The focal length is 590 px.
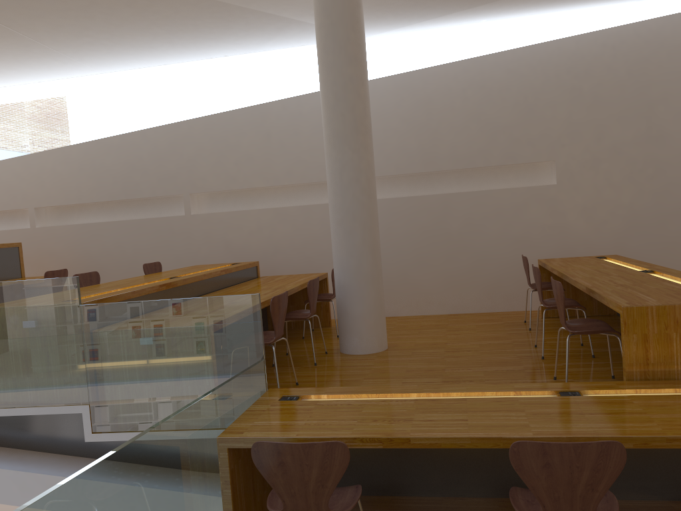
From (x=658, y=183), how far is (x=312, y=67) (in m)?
4.06

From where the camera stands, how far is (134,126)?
7512 millimetres

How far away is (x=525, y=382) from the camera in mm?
3888

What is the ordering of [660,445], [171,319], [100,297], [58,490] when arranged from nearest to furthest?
[58,490]
[660,445]
[171,319]
[100,297]

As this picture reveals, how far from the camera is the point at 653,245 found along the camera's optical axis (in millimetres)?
6314

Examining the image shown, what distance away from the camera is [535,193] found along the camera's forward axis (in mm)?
6509

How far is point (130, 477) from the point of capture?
2.14 m

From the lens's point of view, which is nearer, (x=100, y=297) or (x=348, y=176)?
(x=100, y=297)

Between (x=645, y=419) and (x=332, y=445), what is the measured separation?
4.32ft

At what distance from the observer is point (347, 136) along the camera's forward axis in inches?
195

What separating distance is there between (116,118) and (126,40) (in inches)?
53.3

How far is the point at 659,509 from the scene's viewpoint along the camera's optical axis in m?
2.88

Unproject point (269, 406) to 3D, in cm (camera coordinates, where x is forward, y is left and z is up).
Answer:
(302, 36, -77)

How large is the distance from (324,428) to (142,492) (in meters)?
0.80

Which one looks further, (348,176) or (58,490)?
(348,176)

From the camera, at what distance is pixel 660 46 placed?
6.17 meters

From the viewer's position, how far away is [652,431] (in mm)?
2313

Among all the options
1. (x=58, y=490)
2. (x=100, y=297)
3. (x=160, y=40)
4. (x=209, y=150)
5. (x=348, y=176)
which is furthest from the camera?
(x=209, y=150)

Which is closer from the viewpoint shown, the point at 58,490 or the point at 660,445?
the point at 58,490

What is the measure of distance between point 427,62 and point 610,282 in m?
3.79

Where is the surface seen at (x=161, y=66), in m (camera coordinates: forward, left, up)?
(7.32, 2.22, 2.34)

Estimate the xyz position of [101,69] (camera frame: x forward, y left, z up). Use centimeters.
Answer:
(727, 295, 229)

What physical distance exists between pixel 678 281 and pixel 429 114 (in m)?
3.53
